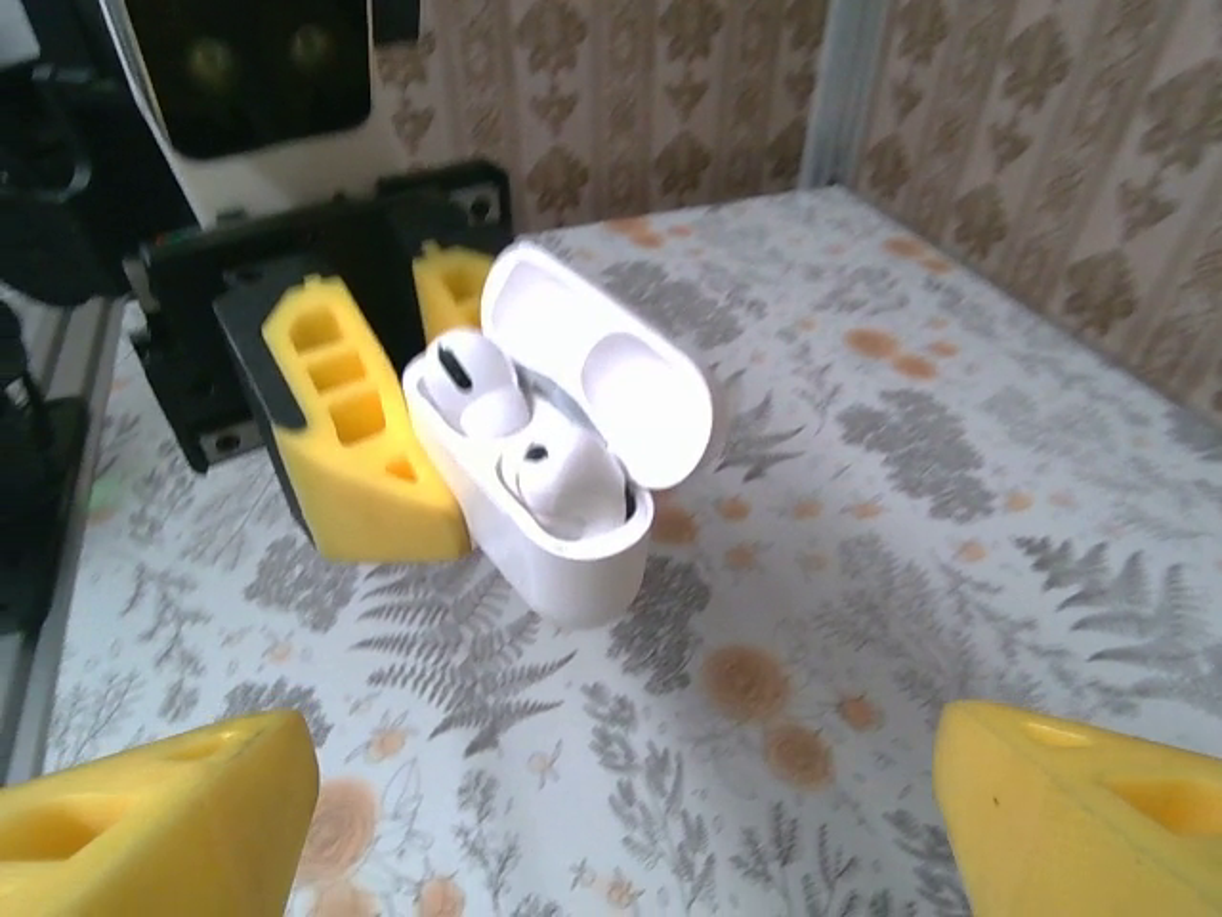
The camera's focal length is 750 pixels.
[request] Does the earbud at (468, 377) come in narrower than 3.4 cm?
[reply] yep
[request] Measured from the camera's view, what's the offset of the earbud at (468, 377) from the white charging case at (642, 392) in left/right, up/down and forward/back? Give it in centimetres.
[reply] left by 3.0 cm, up by 0.4 cm, forward by 1.0 cm
